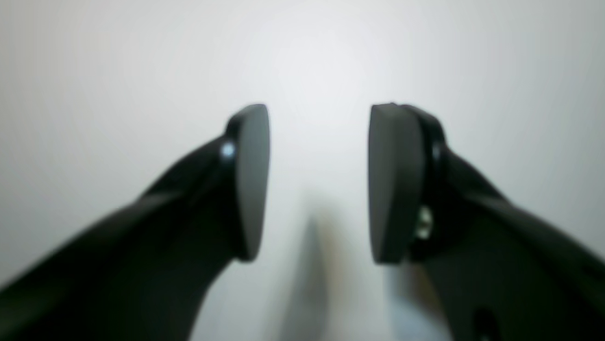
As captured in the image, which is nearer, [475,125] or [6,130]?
[475,125]

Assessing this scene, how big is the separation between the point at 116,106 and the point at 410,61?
0.491 ft

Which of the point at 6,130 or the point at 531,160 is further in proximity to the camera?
the point at 6,130

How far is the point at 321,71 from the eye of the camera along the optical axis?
0.567ft

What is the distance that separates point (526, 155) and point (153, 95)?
177 millimetres

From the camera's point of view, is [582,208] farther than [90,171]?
No

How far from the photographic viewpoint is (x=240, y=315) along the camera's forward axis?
0.562ft

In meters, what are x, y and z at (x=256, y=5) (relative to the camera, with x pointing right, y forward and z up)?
(-0.023, 0.183, 0.082)

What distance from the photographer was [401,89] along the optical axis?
16.4 cm

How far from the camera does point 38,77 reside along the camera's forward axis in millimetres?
210

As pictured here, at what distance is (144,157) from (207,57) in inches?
2.33

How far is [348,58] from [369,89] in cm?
1.8

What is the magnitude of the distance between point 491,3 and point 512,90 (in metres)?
0.04

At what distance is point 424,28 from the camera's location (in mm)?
163

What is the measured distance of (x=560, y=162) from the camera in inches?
5.71

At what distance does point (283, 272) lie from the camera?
6.66 inches

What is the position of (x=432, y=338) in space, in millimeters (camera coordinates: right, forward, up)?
(53, 152, -68)

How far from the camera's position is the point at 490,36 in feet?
0.51

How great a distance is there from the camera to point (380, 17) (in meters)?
0.17

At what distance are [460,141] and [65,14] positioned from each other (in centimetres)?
21.9

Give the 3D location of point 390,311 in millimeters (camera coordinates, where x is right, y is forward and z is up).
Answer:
(37, 157, -59)
